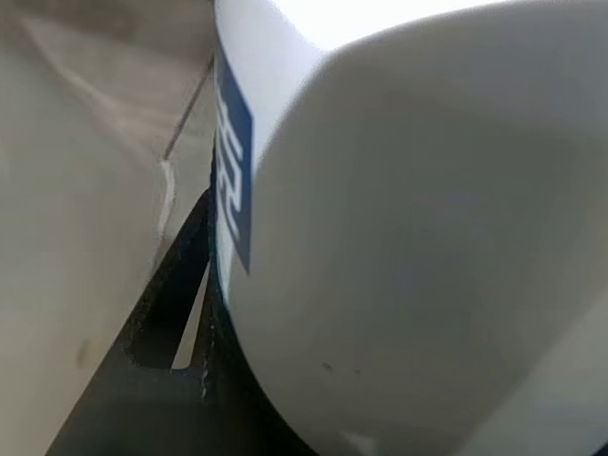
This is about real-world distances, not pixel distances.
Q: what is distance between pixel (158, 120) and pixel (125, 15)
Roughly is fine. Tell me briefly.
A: The estimated distance from pixel (125, 15) to pixel (158, 120) is 0.08 m.
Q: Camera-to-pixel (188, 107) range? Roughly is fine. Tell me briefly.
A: The depth at pixel (188, 107) is 0.40 m.
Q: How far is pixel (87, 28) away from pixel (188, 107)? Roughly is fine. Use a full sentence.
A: The actual distance between pixel (87, 28) and pixel (188, 107) is close to 0.09 m.
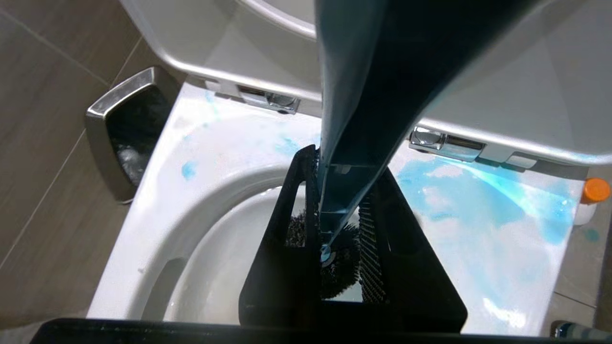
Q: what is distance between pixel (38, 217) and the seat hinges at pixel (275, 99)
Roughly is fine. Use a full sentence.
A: The estimated distance from the seat hinges at pixel (275, 99) to pixel (38, 217) is 0.48 m.
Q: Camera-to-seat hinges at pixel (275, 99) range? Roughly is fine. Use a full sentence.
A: The depth at the seat hinges at pixel (275, 99) is 0.32 m.
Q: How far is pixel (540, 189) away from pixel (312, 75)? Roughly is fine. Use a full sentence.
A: The actual distance between pixel (540, 189) and pixel (312, 75) is close to 0.22 m.
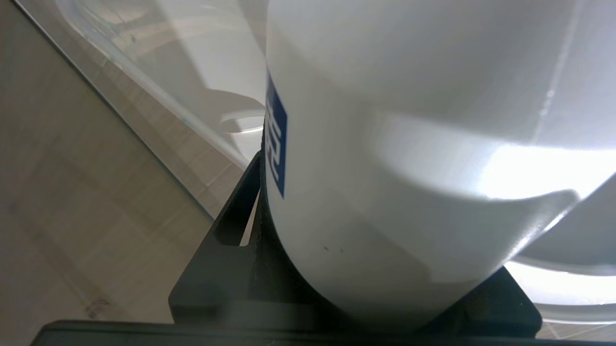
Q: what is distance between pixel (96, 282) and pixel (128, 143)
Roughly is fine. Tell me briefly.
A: The estimated distance from pixel (128, 143) to pixel (96, 282) is 0.26 m.
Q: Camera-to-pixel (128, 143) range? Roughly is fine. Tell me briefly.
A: The depth at pixel (128, 143) is 0.38 m.
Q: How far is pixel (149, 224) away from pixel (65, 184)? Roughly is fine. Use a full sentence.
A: The actual distance between pixel (149, 224) and pixel (65, 184) is close to 0.15 m.
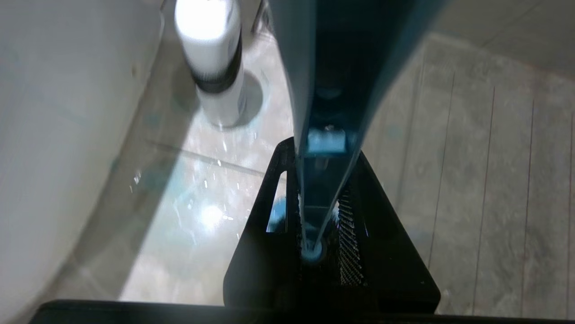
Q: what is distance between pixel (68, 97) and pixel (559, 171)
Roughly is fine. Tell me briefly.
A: The estimated distance from pixel (559, 171) to pixel (68, 97) is 0.77 m.
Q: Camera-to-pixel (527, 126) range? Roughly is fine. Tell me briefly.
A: The depth at pixel (527, 126) is 0.54 m.
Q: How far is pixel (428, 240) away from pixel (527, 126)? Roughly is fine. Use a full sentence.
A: The actual distance between pixel (428, 240) and pixel (527, 126) is close to 0.30 m.
